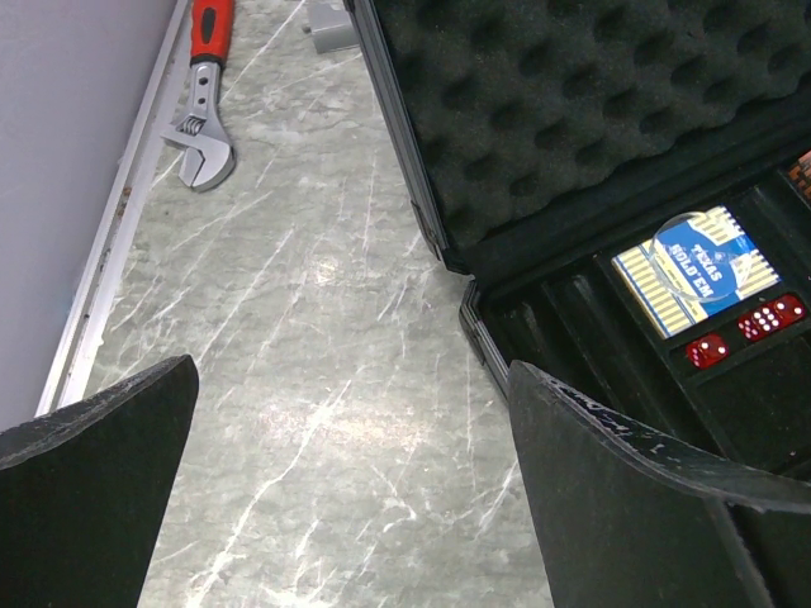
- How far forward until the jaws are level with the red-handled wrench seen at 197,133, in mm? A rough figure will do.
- approximately 327 mm
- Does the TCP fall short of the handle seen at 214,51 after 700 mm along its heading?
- no
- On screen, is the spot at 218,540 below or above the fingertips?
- below
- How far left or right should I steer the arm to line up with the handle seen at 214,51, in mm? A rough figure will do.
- 136 mm to the left
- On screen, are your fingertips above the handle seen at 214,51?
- no
